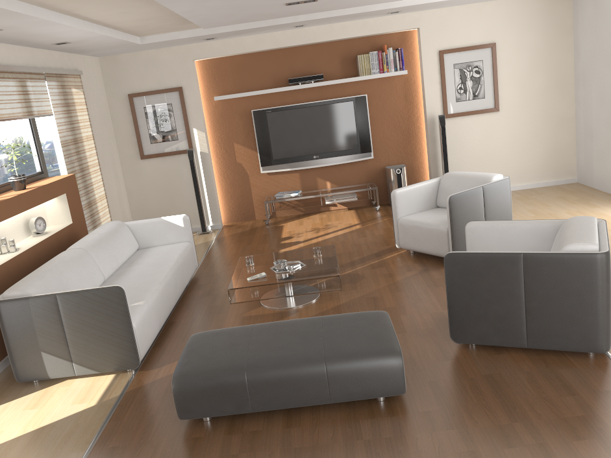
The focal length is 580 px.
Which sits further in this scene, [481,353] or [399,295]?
[399,295]

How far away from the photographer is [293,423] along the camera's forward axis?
3.14 metres

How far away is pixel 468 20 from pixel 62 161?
5352mm

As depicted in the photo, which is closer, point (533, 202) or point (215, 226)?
point (533, 202)

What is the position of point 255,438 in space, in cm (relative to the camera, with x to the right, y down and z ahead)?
(-27, 111, 306)

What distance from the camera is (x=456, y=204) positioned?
5.17 m

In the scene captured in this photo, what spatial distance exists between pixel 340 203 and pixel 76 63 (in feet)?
12.8

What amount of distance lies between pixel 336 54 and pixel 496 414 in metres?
5.88

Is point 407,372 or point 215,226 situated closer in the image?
point 407,372

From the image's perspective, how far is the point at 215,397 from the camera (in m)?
3.14

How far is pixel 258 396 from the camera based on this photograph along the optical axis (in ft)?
10.3

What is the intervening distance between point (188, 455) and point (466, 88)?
6216mm

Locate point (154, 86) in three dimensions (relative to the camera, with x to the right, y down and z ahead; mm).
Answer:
(-2021, -1904, 7660)

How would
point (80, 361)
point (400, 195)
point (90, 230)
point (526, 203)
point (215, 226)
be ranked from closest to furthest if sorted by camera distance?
point (80, 361) → point (400, 195) → point (90, 230) → point (526, 203) → point (215, 226)

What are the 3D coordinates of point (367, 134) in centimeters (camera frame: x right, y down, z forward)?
(85, -131, 797)

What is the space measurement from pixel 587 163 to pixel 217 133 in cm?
497

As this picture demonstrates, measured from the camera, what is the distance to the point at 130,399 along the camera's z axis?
3646 mm

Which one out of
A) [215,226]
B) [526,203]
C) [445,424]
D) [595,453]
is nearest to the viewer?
[595,453]

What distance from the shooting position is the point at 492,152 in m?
7.88

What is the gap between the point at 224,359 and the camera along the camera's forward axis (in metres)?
3.24

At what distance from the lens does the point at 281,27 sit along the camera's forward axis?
7.08m

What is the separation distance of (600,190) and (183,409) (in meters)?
6.25

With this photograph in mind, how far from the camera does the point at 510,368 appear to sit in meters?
3.42
